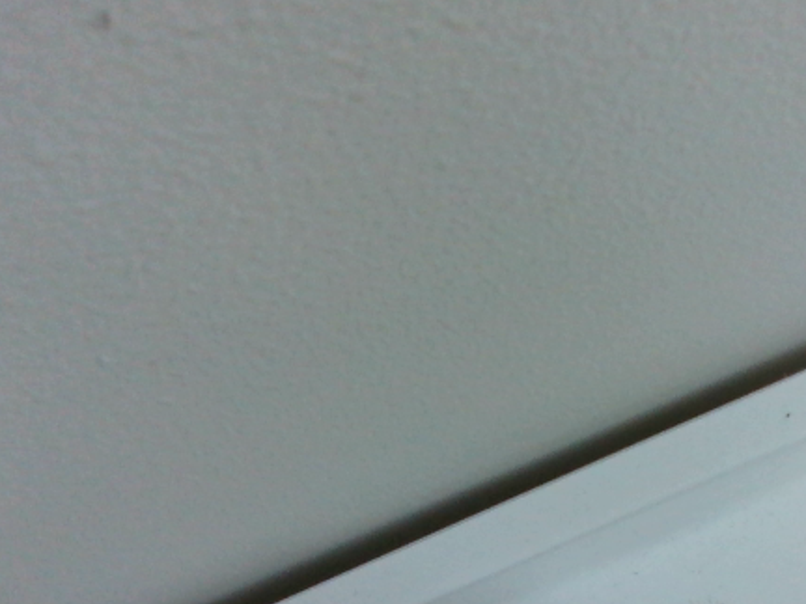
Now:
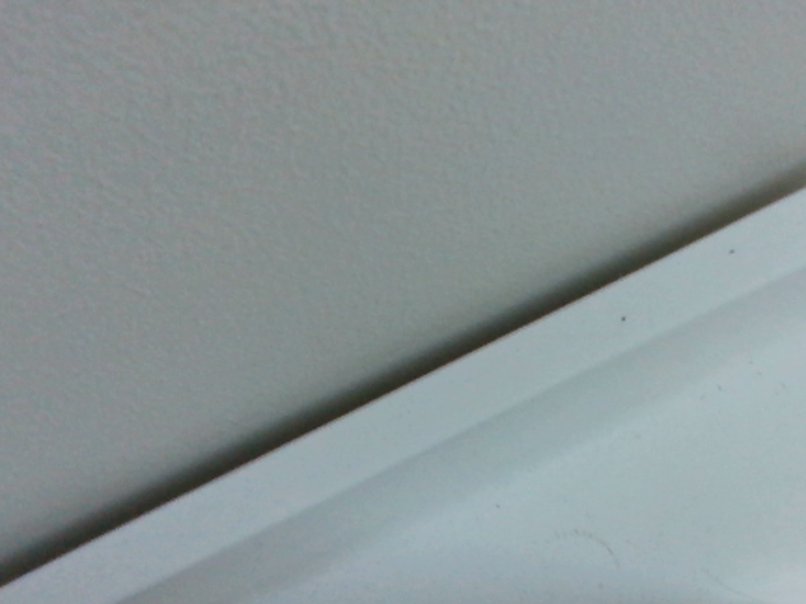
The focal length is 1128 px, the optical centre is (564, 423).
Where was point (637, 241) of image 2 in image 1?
[800, 342]
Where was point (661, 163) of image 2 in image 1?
out of view
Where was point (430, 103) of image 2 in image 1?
[689, 247]
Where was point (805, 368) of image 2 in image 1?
out of view
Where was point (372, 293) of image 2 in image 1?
[577, 391]
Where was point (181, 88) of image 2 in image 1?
[511, 246]
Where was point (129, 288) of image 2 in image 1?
[398, 394]
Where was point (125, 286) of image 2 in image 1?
[397, 393]
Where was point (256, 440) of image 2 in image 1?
[431, 509]
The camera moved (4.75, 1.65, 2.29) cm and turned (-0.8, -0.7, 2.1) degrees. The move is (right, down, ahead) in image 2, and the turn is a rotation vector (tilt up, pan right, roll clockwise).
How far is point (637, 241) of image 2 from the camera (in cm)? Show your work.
In image 1: (800, 342)
Lens distortion: small
With the camera's turn undone = (800, 342) rotated by (0.8, 0.7, -2.1) degrees = (811, 317)
Disparity in x = 811 − 637 = 174 px
Pixels from centre = 811 − 564 = 247 px
Depth = (focal length × move right − pixels from centre × move ahead) / disparity = (1128 × 4.75 − 247 × 2.29) / 174 = (5358 − 565.63) / 174 = 4792.37 / 174 = 27.5 cm
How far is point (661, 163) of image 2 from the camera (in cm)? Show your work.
In image 1: out of view, so can't triangulate
Depth ≈ 24.4 cm
